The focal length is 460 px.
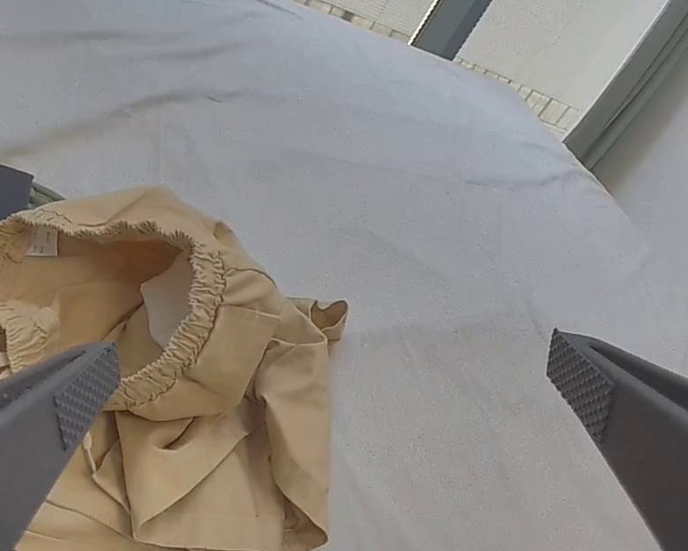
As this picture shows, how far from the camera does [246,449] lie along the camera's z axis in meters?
0.326

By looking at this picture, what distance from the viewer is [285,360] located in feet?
1.168

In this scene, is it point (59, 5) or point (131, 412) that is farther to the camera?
point (59, 5)

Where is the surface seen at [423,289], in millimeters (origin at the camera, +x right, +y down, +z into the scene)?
(96, 19, 573)

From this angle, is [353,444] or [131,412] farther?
[353,444]

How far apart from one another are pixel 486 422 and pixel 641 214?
6.052 ft

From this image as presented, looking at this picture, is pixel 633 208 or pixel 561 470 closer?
pixel 561 470

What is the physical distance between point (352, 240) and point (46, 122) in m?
0.373

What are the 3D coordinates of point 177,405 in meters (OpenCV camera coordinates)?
(-0.097, 0.081, 0.274)

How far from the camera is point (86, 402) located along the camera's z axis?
9.0 cm

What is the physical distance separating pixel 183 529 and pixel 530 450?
0.373 metres

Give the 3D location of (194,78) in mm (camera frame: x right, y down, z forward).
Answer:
(-218, -273, 598)

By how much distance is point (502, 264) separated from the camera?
0.703m

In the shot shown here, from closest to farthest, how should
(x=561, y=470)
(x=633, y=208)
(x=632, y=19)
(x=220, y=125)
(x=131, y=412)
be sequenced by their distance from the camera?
1. (x=131, y=412)
2. (x=561, y=470)
3. (x=220, y=125)
4. (x=632, y=19)
5. (x=633, y=208)

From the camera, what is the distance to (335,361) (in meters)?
0.446

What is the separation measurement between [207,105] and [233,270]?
0.379 m

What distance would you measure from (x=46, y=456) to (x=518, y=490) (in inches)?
18.88

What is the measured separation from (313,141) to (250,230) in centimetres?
23.6

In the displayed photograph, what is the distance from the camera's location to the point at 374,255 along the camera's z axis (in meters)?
0.567

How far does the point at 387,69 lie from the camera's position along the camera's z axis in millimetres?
1034

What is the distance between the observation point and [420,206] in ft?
2.289

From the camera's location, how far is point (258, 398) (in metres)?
0.337

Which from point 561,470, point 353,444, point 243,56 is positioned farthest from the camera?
point 243,56
